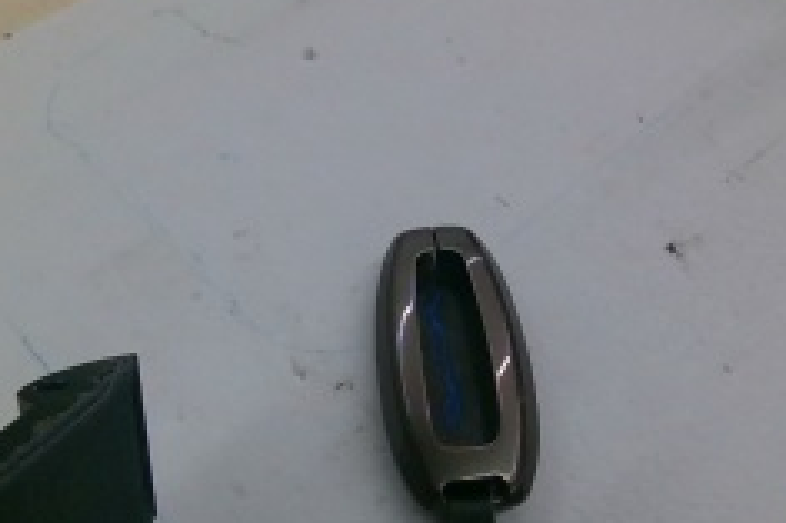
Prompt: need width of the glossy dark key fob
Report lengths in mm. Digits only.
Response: 41

